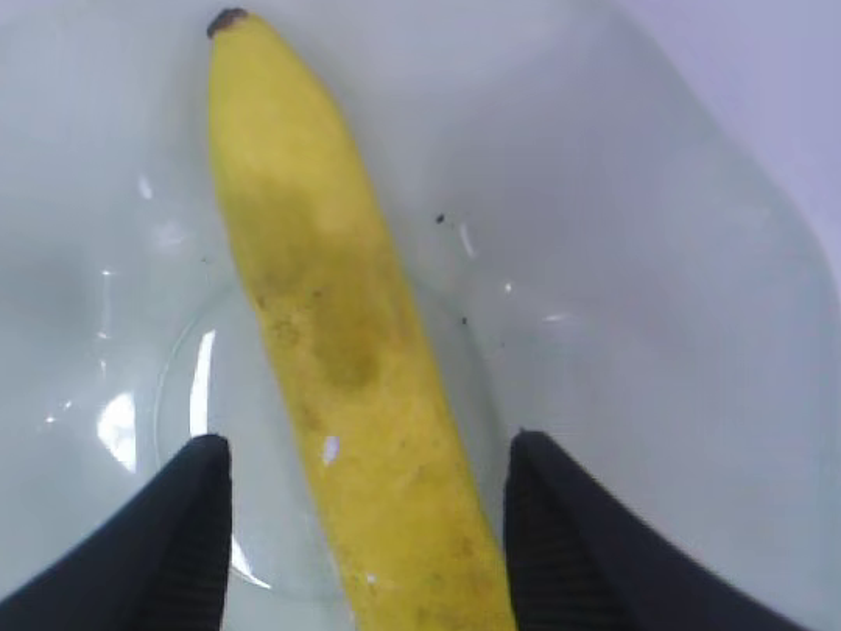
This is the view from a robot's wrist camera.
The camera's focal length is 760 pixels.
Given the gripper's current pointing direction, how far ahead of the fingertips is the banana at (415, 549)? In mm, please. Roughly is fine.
29 mm

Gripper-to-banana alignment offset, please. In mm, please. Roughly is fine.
10 mm right; 37 mm down

